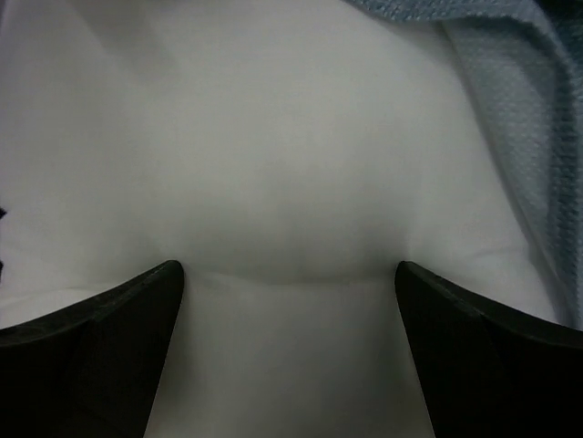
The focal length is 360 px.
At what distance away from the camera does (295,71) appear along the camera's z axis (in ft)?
0.456

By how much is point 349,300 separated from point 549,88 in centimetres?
10.8

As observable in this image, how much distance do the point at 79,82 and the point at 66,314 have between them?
0.101m

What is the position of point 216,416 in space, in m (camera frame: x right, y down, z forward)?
(-0.031, 0.085, 0.154)

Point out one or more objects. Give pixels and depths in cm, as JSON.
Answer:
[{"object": "pillow", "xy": [273, 164], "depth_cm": 14.0}]

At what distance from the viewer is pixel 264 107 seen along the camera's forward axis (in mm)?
140

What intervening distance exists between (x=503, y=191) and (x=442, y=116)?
0.039 metres

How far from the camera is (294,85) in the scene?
0.456 feet

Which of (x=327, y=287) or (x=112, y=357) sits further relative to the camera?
(x=327, y=287)

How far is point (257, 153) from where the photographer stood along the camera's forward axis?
0.141 metres

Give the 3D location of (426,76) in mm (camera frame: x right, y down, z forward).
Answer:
(55, -57, 141)

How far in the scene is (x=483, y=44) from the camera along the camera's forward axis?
0.132 m

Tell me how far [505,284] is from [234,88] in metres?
0.135

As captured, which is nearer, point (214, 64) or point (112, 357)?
point (112, 357)

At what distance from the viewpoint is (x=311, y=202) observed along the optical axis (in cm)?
13.9

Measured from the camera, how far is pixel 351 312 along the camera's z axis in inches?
5.80

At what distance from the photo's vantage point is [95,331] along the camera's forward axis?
84 millimetres

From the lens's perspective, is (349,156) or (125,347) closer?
(125,347)
